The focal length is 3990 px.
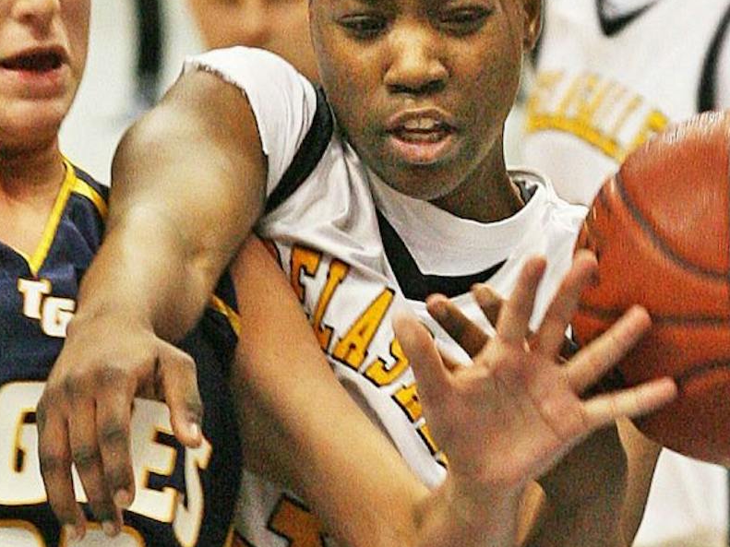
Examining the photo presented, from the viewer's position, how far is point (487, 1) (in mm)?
4999

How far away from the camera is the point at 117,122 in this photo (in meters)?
9.18

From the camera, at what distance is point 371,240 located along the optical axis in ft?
17.0

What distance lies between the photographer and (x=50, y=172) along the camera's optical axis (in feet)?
16.7

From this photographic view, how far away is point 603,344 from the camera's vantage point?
4.37 meters

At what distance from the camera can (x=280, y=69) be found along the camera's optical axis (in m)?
5.28

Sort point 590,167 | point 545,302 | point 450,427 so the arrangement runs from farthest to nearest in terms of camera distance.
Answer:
point 590,167
point 545,302
point 450,427

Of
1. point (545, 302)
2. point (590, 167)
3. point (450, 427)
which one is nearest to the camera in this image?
point (450, 427)

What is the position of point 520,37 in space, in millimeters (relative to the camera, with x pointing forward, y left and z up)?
(5154, -200, 305)

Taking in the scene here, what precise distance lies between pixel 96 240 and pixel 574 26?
14.2 feet

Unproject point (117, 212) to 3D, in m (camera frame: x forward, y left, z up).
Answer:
(4.88, 0.30, 0.07)

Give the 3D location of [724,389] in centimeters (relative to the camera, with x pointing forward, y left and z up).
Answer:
(453, -41, -13)

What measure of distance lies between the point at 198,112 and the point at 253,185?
0.13 meters

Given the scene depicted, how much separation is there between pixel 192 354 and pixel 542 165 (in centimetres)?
395

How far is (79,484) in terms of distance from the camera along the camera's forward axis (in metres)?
4.57

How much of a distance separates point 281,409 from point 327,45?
488mm

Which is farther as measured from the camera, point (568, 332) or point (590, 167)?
point (590, 167)

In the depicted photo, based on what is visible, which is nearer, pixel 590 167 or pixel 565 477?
pixel 565 477

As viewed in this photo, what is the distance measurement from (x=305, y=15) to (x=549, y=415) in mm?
4580

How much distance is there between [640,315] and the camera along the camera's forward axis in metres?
4.46

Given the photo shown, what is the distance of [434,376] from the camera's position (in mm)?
4264

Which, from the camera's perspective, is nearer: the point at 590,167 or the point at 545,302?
the point at 545,302

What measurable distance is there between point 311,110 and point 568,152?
3524 millimetres
